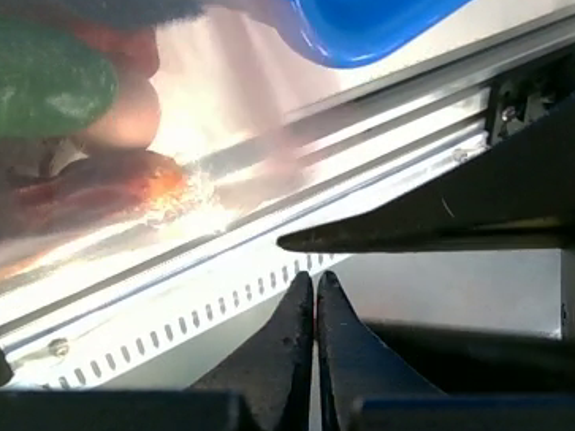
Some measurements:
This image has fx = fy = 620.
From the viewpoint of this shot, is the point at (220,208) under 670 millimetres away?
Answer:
yes
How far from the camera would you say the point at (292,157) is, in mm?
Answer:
about 425 millimetres
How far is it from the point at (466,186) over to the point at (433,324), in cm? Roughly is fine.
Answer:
about 56 centimetres
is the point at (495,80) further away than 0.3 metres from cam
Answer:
yes
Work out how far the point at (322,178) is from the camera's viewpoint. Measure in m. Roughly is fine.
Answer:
about 0.45 metres
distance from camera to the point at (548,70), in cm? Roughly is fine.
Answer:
about 51 centimetres
